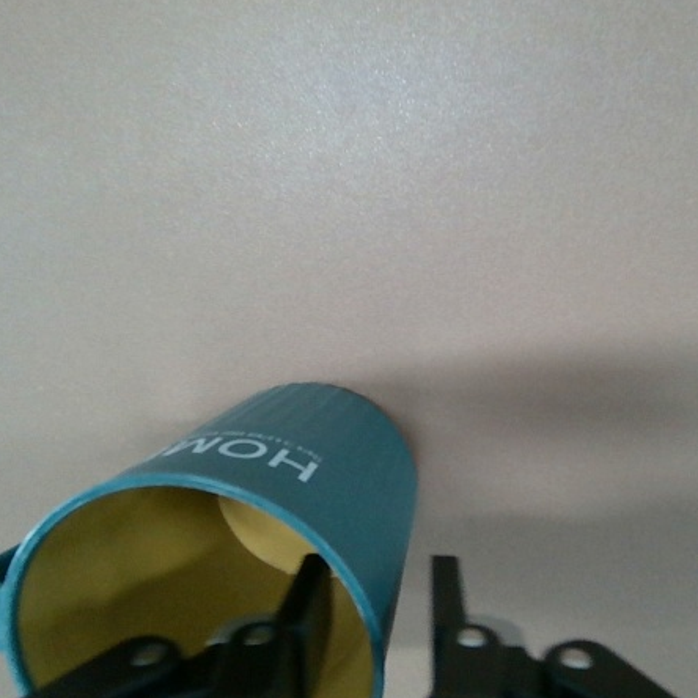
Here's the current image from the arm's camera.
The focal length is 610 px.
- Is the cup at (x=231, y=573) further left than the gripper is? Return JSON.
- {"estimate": true}
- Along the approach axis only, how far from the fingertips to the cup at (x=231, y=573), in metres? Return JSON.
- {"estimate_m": 0.041}
